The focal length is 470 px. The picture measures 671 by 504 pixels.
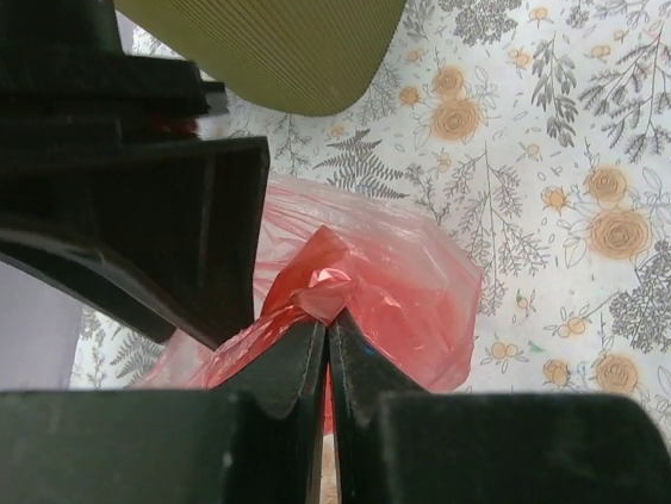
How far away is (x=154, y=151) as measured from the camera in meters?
0.12

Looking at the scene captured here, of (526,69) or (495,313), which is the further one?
(526,69)

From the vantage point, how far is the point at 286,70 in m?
0.42

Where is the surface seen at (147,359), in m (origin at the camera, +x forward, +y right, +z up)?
(0.529, -0.215, -0.122)

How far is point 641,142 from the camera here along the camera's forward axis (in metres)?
0.37

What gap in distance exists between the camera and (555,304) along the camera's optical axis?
0.36m

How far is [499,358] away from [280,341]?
0.31 meters

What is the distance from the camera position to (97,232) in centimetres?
11.3

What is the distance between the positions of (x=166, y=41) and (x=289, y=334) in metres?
0.43

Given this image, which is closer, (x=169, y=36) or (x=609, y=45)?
(x=609, y=45)

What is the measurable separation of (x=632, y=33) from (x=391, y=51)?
21.5 cm

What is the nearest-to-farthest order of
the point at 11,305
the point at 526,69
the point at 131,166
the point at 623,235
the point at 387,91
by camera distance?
1. the point at 131,166
2. the point at 623,235
3. the point at 526,69
4. the point at 387,91
5. the point at 11,305

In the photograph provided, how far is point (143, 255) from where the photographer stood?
130 mm

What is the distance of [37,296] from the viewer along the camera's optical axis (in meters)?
0.56

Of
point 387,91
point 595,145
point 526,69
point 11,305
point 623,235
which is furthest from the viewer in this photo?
point 11,305

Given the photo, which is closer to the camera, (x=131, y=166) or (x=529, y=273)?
(x=131, y=166)

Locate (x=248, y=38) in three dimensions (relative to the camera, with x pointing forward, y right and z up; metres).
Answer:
(0.379, -0.071, 0.173)

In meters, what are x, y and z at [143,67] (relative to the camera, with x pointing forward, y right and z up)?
(0.120, -0.050, 0.048)

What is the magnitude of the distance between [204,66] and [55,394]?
19.68 inches

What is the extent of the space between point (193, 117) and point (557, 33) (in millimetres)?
394

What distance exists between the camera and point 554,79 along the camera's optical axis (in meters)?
0.41

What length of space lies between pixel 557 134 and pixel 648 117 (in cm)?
6.7

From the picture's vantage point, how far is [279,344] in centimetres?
10.3
